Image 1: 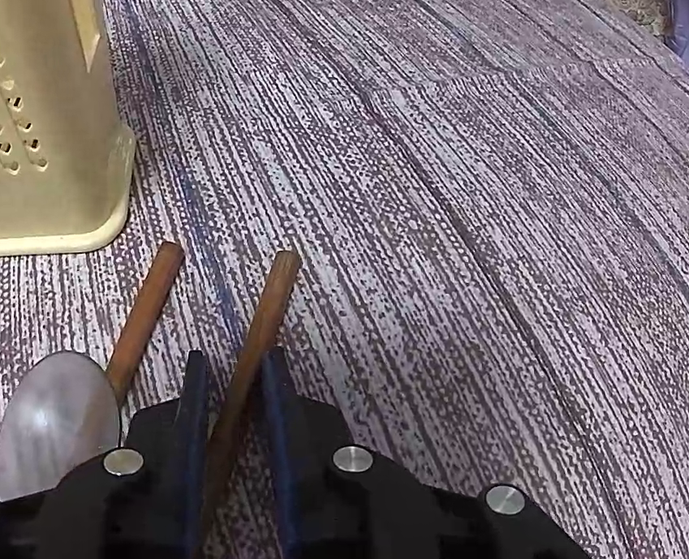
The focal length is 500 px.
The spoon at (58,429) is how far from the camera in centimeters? 9.6 centimetres
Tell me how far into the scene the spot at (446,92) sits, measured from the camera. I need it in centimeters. 21.4 centimetres
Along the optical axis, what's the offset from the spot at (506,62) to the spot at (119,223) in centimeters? -8.9 centimetres
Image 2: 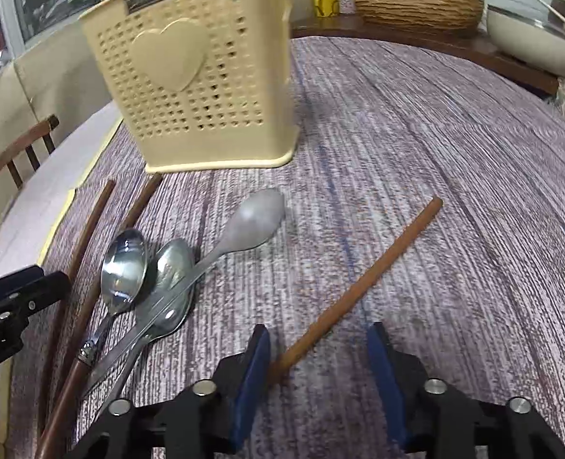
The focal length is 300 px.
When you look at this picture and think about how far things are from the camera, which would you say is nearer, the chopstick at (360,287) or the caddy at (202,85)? The chopstick
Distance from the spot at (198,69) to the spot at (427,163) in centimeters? 17.3 centimetres
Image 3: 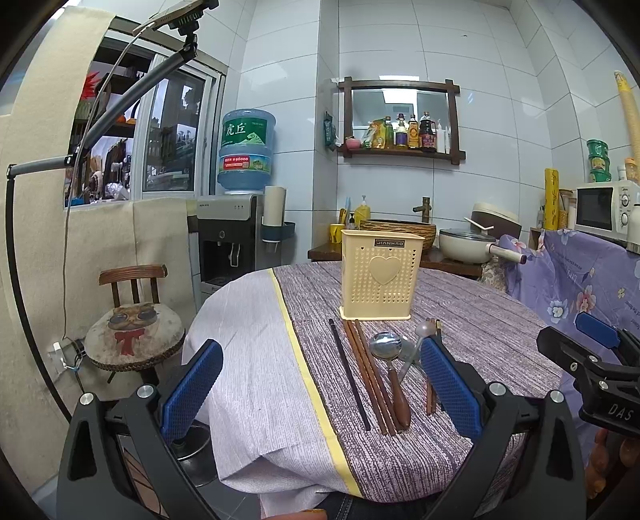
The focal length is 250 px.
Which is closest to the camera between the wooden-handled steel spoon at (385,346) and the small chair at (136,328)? The wooden-handled steel spoon
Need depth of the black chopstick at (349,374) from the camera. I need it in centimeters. 28.1 centimetres
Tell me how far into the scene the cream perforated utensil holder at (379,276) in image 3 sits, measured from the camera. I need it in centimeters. 41.1 centimetres
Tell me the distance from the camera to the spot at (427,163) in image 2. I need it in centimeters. 19.7 centimetres
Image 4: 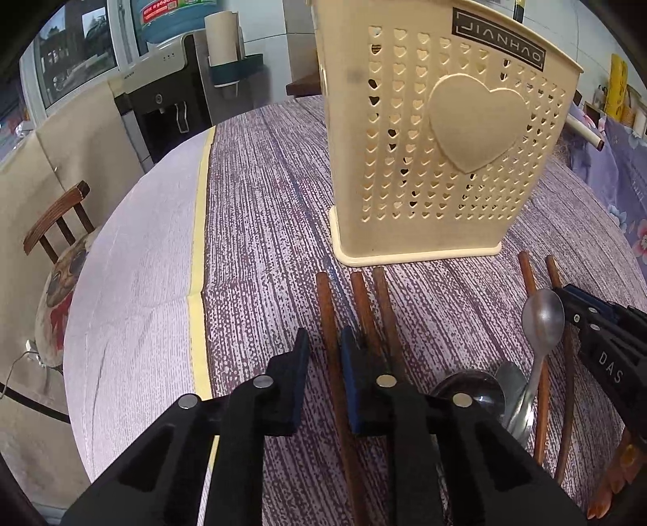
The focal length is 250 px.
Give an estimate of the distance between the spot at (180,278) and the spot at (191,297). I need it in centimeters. 2.2 centimetres
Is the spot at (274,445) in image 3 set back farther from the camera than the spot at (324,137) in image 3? No
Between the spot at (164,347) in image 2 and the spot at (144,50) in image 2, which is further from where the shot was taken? The spot at (144,50) in image 2
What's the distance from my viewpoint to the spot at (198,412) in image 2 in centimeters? 6.5 centimetres
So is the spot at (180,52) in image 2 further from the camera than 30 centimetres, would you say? No
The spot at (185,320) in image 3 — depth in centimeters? 103.6 centimetres
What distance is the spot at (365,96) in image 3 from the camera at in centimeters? 127.3 centimetres
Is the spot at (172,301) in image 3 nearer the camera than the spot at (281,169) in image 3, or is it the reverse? The spot at (172,301) in image 3
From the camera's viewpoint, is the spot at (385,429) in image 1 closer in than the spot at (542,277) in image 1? Yes
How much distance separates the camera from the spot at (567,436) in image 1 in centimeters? 13.1 centimetres
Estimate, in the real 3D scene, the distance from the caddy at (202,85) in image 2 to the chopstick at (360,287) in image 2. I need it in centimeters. 15.6 centimetres
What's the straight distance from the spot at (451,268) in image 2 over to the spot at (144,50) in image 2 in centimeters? 22.8 centimetres
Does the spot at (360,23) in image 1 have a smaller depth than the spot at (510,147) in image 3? Yes
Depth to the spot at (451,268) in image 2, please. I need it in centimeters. 13.6 centimetres
